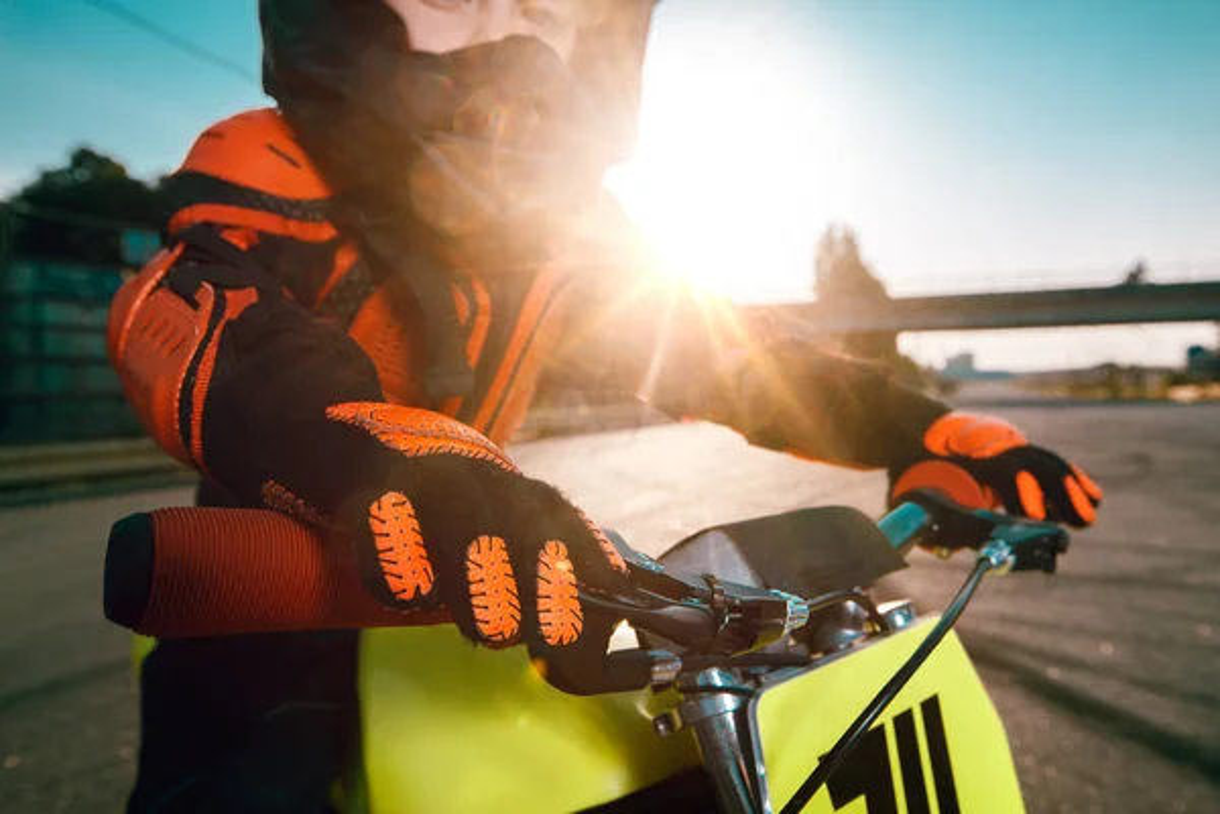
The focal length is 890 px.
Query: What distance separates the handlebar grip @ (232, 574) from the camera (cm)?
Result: 27.6 cm
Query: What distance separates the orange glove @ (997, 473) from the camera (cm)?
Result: 60.3 cm
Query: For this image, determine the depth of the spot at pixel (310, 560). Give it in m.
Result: 0.294 m
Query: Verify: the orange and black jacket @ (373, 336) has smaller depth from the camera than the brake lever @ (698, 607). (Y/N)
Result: N
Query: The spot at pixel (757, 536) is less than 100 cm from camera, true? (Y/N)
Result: Y
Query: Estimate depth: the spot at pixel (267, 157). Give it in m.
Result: 0.610 m
